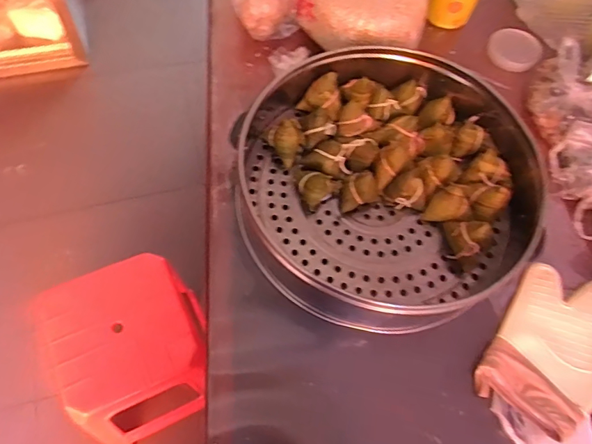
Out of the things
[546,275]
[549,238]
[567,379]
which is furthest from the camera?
[549,238]

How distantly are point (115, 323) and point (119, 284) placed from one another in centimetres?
8.2

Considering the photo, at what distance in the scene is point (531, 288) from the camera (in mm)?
727

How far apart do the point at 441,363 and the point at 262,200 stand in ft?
1.231

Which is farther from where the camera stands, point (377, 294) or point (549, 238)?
point (549, 238)

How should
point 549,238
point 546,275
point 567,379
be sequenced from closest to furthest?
point 567,379
point 546,275
point 549,238

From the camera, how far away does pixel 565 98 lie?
2.817 feet

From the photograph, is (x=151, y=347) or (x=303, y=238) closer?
(x=303, y=238)

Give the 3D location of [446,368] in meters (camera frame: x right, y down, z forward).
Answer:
(0.222, 0.217, 0.691)

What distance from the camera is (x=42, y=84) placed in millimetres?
1769

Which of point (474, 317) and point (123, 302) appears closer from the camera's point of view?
point (474, 317)

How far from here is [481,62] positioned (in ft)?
3.191

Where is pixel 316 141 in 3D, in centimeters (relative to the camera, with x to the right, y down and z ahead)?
(3.5, -13.9, 79.5)

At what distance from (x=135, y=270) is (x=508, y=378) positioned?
735 mm

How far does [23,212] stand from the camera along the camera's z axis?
1.514 meters

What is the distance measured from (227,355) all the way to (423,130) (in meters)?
0.507

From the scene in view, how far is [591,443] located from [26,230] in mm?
1566

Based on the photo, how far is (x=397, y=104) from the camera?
31.93 inches

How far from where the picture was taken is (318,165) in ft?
2.502

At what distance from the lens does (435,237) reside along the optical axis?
2.507ft

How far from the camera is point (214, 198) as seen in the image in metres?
0.767

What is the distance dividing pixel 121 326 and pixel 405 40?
0.787 metres

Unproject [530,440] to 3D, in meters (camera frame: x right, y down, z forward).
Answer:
(0.313, 0.293, 0.632)
